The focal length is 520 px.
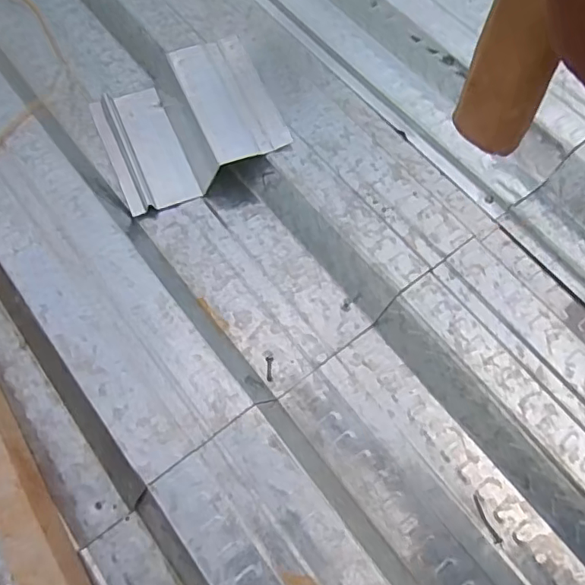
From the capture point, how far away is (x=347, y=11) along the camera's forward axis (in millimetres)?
871

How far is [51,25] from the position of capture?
830mm

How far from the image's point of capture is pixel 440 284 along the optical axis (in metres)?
0.60

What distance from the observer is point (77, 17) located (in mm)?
829

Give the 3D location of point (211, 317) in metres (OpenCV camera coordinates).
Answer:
(-0.096, 0.029, 0.619)

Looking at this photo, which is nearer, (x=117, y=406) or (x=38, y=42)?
(x=117, y=406)

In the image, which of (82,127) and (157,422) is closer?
(157,422)

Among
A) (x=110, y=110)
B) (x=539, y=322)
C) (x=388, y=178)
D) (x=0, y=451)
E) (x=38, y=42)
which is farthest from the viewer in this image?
(x=38, y=42)

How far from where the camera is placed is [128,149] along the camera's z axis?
718 mm

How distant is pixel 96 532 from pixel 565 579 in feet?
1.54

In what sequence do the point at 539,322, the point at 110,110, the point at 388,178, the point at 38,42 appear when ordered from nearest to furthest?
the point at 539,322 < the point at 388,178 < the point at 110,110 < the point at 38,42

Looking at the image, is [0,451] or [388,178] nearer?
[0,451]

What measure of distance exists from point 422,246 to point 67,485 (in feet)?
1.53

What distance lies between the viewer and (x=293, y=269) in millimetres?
653

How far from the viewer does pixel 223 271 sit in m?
0.65

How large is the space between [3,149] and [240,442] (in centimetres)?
47.3

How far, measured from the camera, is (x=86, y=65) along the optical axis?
31.26 inches

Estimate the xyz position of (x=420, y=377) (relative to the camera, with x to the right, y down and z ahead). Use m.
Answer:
(0.147, 0.098, 0.602)

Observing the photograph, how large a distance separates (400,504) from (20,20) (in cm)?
90.0

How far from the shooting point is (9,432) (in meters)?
0.52

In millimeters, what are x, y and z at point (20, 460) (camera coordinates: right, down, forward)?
(-261, 161, 504)

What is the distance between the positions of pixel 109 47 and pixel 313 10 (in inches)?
13.24

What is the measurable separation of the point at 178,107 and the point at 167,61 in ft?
0.21
